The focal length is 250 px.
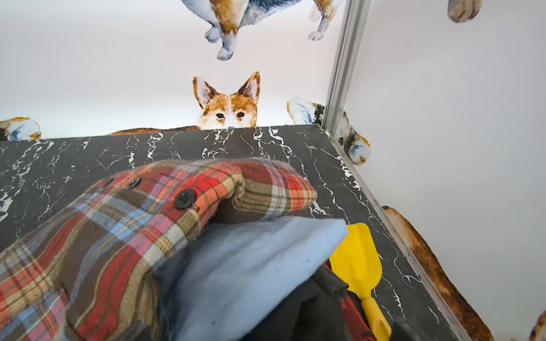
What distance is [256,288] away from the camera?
0.137 meters

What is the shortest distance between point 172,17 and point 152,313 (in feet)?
1.607

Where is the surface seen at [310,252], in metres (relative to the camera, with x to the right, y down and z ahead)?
(0.023, 0.048, 0.149)

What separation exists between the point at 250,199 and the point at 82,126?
542 mm

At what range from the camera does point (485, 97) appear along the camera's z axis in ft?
0.952

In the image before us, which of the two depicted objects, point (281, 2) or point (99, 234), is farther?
point (281, 2)

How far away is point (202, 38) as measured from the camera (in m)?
0.488

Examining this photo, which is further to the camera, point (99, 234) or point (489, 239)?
point (489, 239)

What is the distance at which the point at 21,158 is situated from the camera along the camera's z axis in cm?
45.4

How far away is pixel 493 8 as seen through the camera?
282 mm

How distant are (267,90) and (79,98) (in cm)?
38.4

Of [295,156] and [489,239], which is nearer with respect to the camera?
[489,239]

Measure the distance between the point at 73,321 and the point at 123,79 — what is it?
1.635ft

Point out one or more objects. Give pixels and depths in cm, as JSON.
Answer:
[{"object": "yellow scoop", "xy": [360, 257], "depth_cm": 32.4}]

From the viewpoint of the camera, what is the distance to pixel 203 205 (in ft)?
0.431

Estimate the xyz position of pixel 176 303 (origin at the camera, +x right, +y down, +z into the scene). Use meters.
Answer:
(-0.062, 0.079, 0.150)

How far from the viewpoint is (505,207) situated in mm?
271

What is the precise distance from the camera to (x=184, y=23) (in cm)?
46.9
